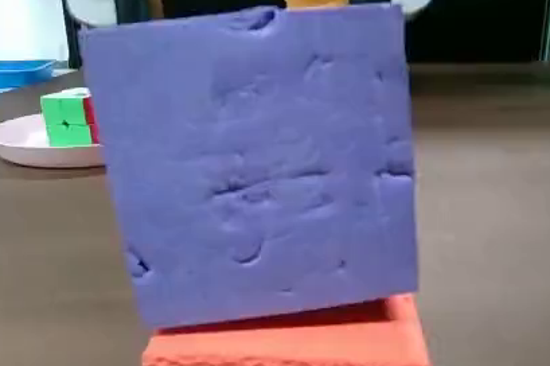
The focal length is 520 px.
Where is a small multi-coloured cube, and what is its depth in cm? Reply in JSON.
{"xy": [66, 111], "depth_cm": 46.4}
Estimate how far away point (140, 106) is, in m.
0.09
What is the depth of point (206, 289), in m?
0.10
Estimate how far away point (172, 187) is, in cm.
9.1
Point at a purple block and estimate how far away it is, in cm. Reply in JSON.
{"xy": [254, 125], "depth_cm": 9.1}
